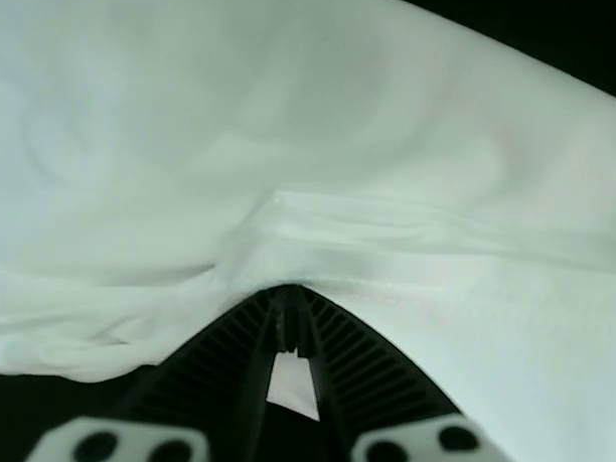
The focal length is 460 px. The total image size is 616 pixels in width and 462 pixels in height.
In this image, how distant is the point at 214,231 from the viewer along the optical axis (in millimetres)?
151

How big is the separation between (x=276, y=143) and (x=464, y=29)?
0.065 metres

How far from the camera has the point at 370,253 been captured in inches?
6.00

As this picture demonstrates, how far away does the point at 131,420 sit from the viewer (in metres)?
0.090

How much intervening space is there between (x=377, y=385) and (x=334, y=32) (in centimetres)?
10.0

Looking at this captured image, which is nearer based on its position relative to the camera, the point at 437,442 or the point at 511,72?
the point at 437,442

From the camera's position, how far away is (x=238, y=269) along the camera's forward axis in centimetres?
14.9

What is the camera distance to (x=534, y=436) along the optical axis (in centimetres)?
17.1

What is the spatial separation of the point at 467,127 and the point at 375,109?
0.097ft

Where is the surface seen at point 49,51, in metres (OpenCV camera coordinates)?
(-0.077, -0.053, 0.136)

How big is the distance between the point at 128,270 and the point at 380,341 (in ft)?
0.286

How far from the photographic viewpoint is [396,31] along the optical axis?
5.35 inches

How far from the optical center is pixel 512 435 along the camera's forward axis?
172 millimetres

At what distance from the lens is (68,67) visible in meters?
0.138

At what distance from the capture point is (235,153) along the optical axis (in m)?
0.148

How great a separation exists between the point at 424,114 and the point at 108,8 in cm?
9.9

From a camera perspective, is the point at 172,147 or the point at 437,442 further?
the point at 172,147

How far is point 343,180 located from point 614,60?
87 mm

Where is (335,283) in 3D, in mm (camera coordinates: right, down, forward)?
(9, 17, 153)

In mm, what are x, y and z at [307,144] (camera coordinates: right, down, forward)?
(0, -28, 147)

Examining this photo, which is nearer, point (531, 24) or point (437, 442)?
point (437, 442)
